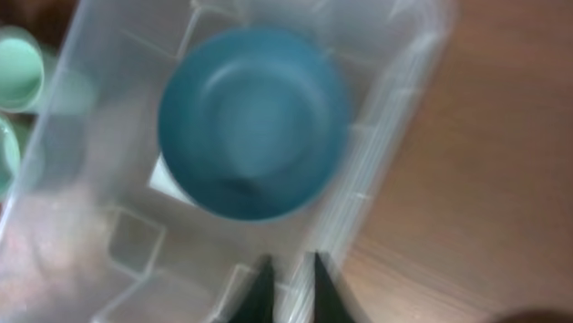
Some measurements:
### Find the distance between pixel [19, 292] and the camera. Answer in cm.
Around 40.6 cm

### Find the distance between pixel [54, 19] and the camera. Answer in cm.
Around 40.1 cm

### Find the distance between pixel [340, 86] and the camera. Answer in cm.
Around 29.9 cm

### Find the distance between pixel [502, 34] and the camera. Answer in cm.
Around 32.7 cm

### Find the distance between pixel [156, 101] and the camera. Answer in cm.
Around 38.1 cm

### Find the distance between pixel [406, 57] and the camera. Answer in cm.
Around 33.9 cm

